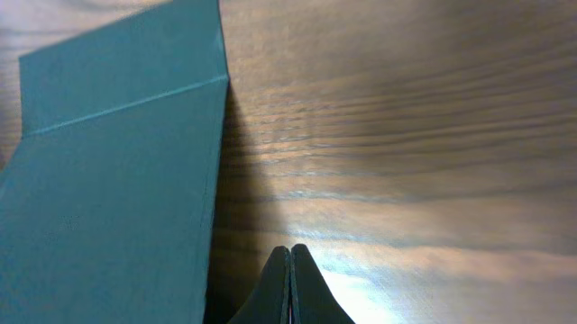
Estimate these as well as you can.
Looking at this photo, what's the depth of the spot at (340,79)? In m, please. 0.188 m
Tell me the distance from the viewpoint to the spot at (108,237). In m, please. 0.160 m
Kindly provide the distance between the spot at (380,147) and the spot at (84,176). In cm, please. 19.5 cm
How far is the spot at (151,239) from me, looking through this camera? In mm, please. 150 mm
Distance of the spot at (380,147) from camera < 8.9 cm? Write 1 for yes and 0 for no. 0
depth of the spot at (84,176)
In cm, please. 19.5 cm
